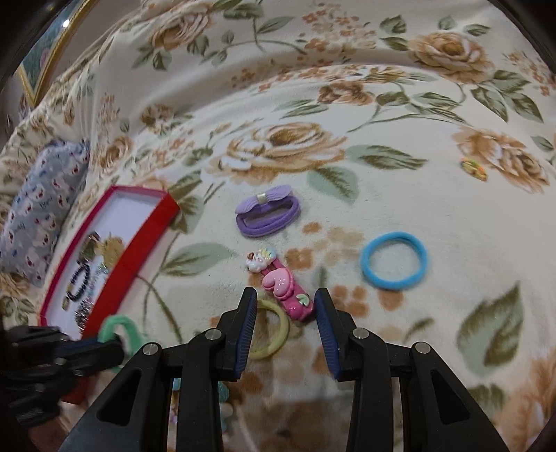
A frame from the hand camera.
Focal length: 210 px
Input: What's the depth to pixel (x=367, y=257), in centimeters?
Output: 11.9
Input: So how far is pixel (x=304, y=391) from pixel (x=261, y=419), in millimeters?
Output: 29
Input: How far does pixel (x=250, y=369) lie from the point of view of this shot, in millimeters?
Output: 106
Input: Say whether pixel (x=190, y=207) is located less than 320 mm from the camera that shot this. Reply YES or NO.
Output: YES
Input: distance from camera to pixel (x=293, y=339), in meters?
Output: 0.110
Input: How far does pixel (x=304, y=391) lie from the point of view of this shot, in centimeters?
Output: 9.0
